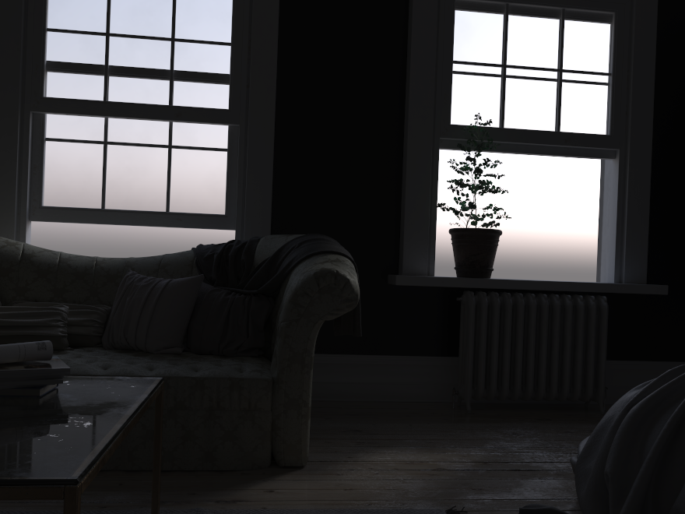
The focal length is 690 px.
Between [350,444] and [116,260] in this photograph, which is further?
[116,260]

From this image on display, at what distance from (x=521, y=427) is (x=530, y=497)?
1357 mm

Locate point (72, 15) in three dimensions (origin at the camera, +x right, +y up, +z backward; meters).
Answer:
(-1.80, 1.61, -4.66)

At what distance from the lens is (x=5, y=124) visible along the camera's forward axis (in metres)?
4.55

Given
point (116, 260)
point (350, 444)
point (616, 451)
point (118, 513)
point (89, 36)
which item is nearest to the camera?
point (616, 451)

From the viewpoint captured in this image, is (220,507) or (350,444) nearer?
(220,507)

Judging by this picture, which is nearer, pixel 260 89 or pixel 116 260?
pixel 116 260

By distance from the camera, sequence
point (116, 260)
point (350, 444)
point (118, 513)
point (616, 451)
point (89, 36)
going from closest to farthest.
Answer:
point (616, 451)
point (118, 513)
point (350, 444)
point (116, 260)
point (89, 36)

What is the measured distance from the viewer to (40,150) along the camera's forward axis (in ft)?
15.3

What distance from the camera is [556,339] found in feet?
15.5

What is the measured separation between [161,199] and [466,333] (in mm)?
2296

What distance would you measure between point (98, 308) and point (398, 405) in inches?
83.4

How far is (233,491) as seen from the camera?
9.39 feet

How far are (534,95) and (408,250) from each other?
4.85 ft

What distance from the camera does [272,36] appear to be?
4.77 metres

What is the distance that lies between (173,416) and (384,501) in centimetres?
105

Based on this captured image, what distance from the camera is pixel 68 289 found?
13.3ft

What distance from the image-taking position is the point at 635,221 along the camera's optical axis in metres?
5.06

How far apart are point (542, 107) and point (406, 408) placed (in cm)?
239

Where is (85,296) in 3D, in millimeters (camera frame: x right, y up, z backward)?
(-1501, -230, -4044)

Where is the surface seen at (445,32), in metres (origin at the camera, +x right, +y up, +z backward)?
(0.73, 1.60, -4.94)

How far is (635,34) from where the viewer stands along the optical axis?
508 centimetres

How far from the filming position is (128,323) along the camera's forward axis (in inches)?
148
